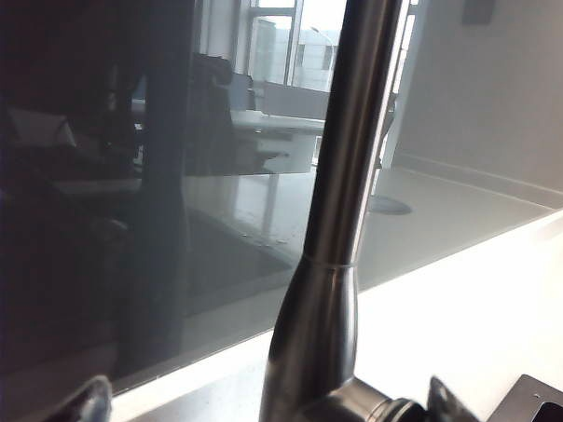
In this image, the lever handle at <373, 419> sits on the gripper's right.
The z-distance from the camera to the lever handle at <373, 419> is 17 centimeters.
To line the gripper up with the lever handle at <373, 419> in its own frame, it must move 7 centimeters down.
